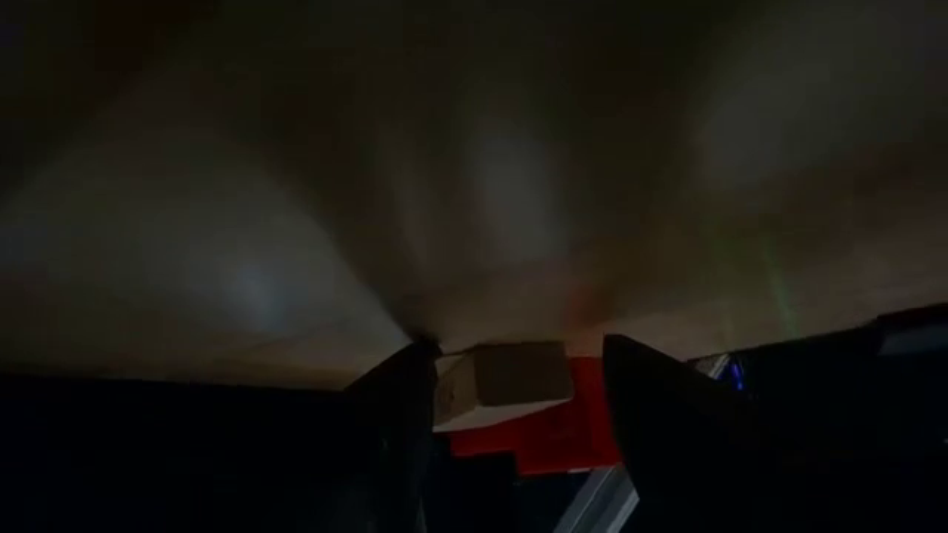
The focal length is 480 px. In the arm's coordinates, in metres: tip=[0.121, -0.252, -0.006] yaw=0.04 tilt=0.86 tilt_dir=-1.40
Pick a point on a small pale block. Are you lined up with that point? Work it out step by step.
Small pale block: pixel (519, 376)
Going straight down, the gripper lands at: (518, 338)
Offset right in the image ≈ 0.000 m
Offset up in the image ≈ -0.007 m
Image right, in the arm's axes = (cos(yaw), sin(yaw)) = (cos(0.04), sin(0.04)) = (0.999, 0.040)
Image up, in the arm's axes = (-sin(yaw), cos(yaw)) = (-0.040, 0.999)
Move = offset right × image right + offset up × image up = 0.000 × (0.999, 0.040) + (-0.007) × (-0.040, 0.999) = (0.000, -0.007) m
Target = tip + move = (0.121, -0.252) + (0.000, -0.007) = (0.121, -0.259) m
Distance to move = √(0.000² + (-0.007)²) = 0.007 m
Lined up (within 0.02 m)? 0.007 < 0.02, so yes
